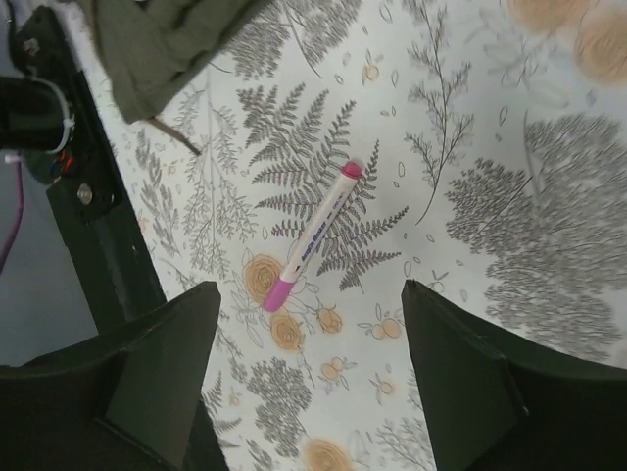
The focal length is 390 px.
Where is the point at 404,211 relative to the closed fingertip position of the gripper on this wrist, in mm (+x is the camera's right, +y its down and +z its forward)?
(55, -36, 80)

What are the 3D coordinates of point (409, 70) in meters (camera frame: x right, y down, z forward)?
(0.054, -0.095, 0.214)

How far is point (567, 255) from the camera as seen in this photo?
7.61 inches

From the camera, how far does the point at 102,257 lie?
15.00 inches

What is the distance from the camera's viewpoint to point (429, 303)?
0.116 metres

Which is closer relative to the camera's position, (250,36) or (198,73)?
(250,36)

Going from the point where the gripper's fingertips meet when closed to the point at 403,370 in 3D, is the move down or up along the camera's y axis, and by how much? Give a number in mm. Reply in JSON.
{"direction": "down", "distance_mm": 65}

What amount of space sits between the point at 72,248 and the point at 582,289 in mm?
443

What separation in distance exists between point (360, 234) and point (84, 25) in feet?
1.013

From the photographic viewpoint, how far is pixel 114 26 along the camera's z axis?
30.1 centimetres

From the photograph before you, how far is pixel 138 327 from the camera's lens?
3.76 inches

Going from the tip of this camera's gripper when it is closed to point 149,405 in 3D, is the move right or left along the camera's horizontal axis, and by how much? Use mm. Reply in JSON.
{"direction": "left", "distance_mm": 36}

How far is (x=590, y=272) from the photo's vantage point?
190 millimetres

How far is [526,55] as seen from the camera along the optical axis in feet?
0.614

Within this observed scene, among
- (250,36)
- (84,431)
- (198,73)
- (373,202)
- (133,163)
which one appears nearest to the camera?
(84,431)

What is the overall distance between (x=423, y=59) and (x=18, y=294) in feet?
1.759

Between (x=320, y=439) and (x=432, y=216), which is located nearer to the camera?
(x=432, y=216)

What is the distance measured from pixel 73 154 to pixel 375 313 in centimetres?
31.5

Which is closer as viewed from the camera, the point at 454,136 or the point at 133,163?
the point at 454,136

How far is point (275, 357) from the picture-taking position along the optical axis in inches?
11.65

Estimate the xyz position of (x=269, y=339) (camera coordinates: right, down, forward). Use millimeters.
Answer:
(-34, 76, 295)

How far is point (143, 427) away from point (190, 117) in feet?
0.843

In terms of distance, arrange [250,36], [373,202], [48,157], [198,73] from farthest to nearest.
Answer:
[48,157], [198,73], [250,36], [373,202]

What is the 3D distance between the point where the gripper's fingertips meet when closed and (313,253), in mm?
113

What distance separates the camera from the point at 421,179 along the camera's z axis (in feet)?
0.726

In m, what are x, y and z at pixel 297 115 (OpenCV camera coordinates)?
(-0.011, -0.081, 0.252)

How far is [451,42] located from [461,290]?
0.445ft
